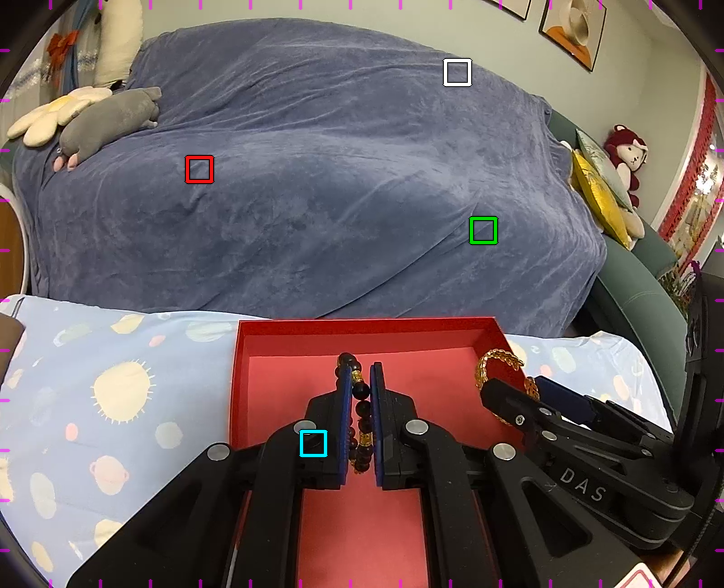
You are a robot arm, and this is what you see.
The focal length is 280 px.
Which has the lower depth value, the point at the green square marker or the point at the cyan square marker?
The point at the cyan square marker.
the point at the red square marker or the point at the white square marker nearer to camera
The point at the red square marker.
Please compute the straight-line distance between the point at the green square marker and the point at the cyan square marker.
746mm.
